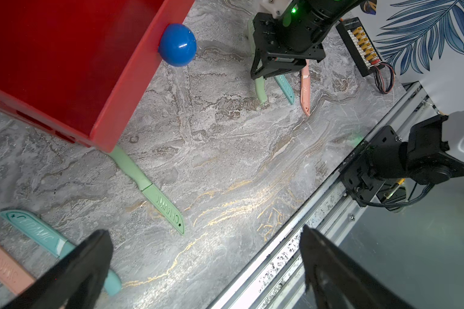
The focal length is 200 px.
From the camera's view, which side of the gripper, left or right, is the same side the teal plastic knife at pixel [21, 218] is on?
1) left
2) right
1) left
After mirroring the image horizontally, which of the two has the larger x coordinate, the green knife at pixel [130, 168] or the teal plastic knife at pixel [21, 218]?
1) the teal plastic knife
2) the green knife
1) the teal plastic knife
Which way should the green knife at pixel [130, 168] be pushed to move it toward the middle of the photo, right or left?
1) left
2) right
2) right
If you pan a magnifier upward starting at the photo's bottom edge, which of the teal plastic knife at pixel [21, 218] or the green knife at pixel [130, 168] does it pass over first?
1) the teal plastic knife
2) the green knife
1) the teal plastic knife
